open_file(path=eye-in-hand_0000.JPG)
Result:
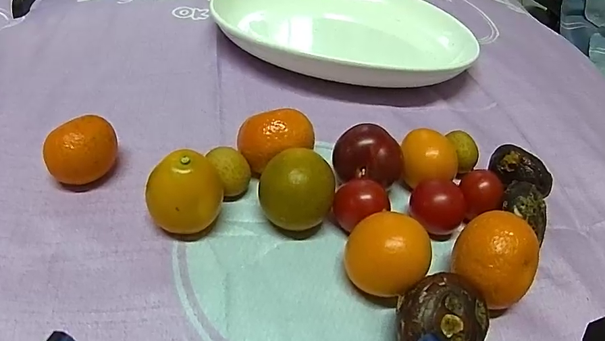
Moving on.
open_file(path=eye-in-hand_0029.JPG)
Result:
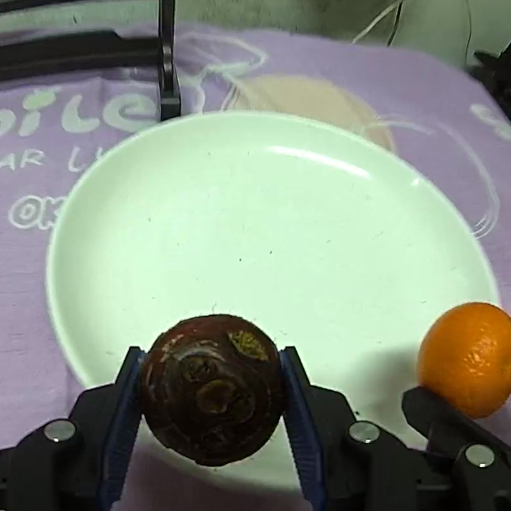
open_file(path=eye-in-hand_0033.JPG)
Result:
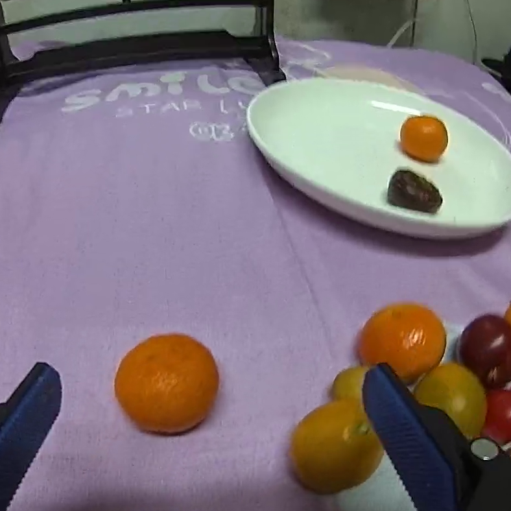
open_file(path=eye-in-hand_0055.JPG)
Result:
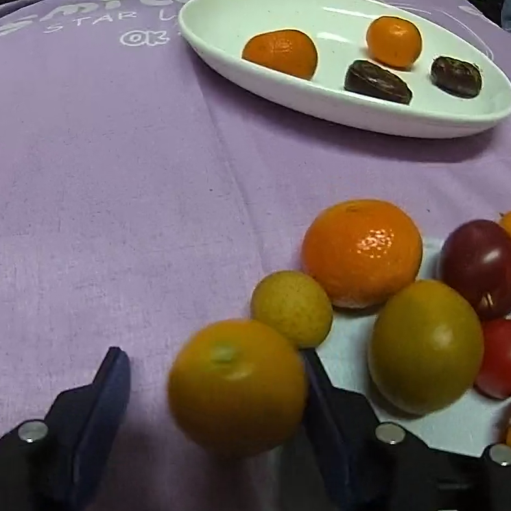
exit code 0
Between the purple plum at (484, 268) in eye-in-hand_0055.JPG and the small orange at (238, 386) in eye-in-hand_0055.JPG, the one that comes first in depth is the small orange.
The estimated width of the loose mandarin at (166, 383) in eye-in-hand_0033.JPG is 4.3cm.
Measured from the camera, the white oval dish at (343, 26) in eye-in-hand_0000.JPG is 38.1cm away.
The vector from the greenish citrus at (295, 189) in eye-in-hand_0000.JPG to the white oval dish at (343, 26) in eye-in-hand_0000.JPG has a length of 27.4cm.
